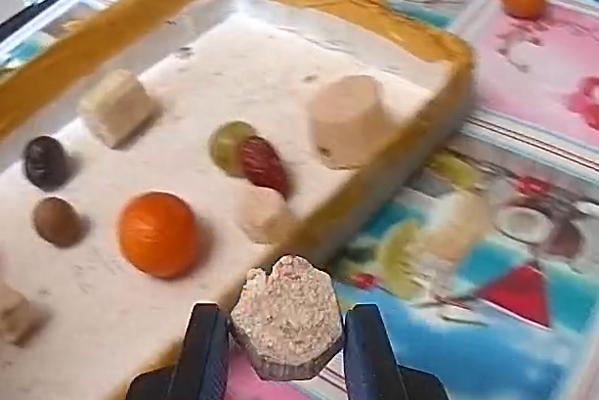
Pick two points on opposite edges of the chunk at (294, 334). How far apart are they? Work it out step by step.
True span ≈ 2.4 cm
Edge pixels: (267, 273), (314, 377)
Apparent span = sqrt((314 - 267)^2 + (377 - 273)^2) = 114 px
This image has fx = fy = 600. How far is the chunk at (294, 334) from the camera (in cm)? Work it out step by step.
Distance from the camera = focal length * true span / apparent span = 600 * 2.4 / 114 = 12.6 cm
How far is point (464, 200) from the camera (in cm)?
25.5
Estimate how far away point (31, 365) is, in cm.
22.4
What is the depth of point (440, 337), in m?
0.212
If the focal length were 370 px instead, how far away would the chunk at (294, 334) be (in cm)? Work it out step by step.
Distance from the camera = focal length * true span / apparent span = 370 * 2.4 / 114 = 7.8 cm
